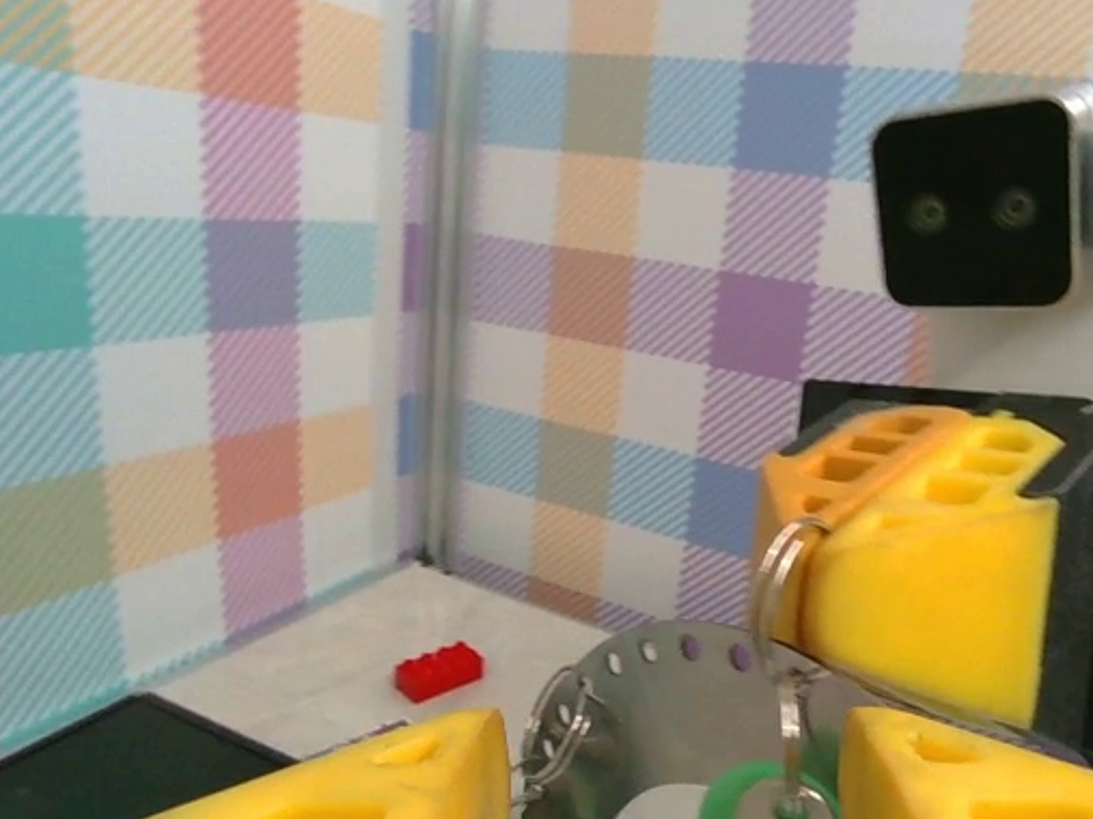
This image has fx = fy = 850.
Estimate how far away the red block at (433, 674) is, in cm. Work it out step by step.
Actual size ~ 6.7 cm
Endpoints: (398, 687), (481, 657)
Size in the image = sqrt((481 - 398)**2 + (687 - 657)**2) = 88 px
Distance from the camera = focal length * actual size / size in the image = 850 * 6.7 / 88 = 64.7 cm
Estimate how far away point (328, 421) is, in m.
0.795
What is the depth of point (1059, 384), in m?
0.185
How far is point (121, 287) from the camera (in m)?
0.592
